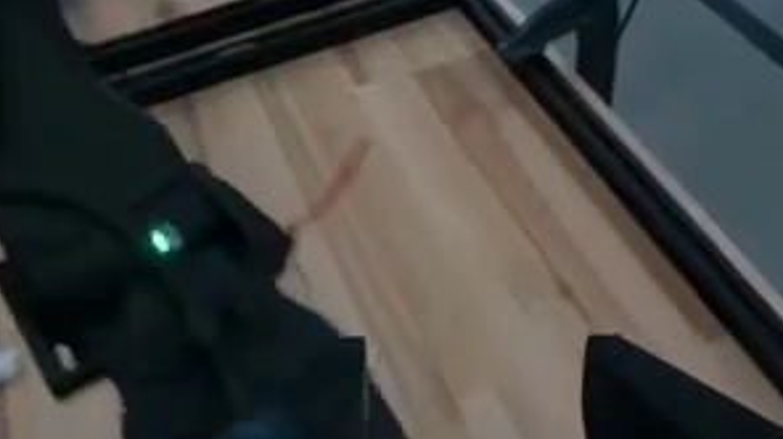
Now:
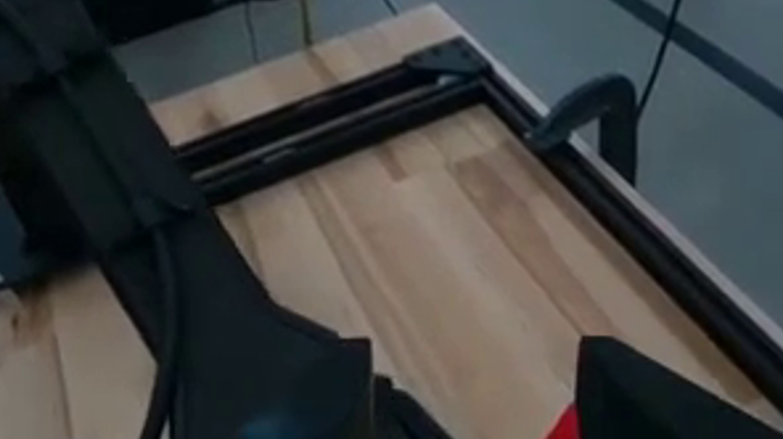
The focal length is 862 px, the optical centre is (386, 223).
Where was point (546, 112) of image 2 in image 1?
[522, 20]
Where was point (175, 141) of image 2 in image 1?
[122, 30]
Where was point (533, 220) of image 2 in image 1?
[500, 135]
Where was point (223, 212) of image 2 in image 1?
[165, 109]
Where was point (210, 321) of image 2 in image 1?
moved
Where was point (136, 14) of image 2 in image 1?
out of view
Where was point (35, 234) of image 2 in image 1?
out of view
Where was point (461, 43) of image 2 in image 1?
out of view
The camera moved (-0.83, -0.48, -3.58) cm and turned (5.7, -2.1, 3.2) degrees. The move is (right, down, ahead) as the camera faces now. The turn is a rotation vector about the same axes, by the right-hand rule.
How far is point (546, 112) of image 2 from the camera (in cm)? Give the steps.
Match in image 1: (522, 20)
Lens distortion: small
Without the rotation = (522, 20) rotated by (-5.7, 2.1, -3.2) degrees = (543, 100)
Parallax in y = 100 − 112 = -12 px
Pixels from centre = 100 − 223 = -123 px
Depth = (focal length × move down − pixels from centre × move ahead) / parallax = (862 × (-0.48) − (-123) × (-3.58)) / (-12) = (-413.76 − 440.34) / (-12) = -854.1 / (-12) = 71.2 cm
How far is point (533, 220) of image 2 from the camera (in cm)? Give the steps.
Match in image 1: (500, 135)
Lens distortion: small
Without the rotation = (500, 135) rotated by (-5.7, 2.1, -3.2) degrees = (529, 214)
Parallax in y = 214 − 220 = -6 px, too small to triangulate
Estimated depth ≈ 63.7 cm
